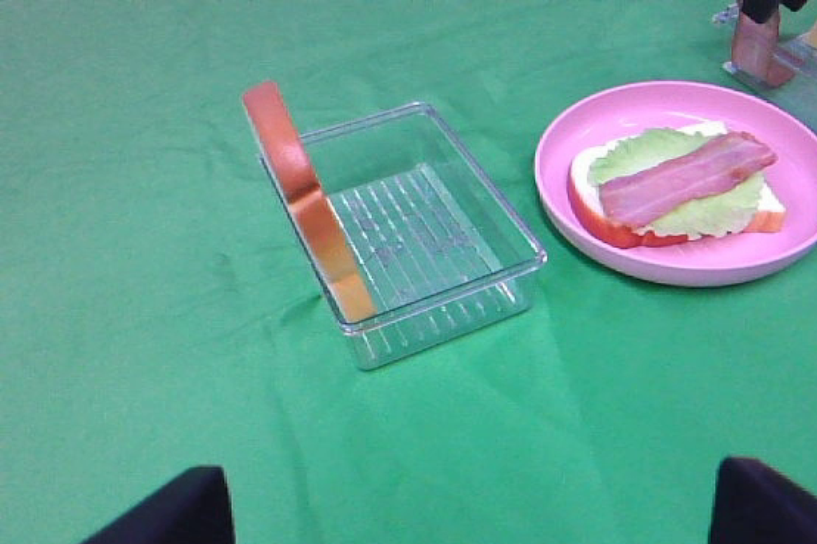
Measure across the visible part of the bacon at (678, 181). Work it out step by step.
Physical size ~ 12.6 cm
Edges: (605, 212), (765, 146)
Apparent size = sqrt((765 - 605)**2 + (212 - 146)**2) = 173 px
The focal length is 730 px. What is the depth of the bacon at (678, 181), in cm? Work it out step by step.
Distance from the camera = focal length * physical size / apparent size = 730 * 12.6 / 173 = 53.2 cm
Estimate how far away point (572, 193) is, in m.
0.522
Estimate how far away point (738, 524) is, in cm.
11.0
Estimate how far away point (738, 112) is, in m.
0.571
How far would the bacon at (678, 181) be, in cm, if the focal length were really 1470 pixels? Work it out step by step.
Distance from the camera = focal length * physical size / apparent size = 1470 * 12.6 / 173 = 107.1 cm
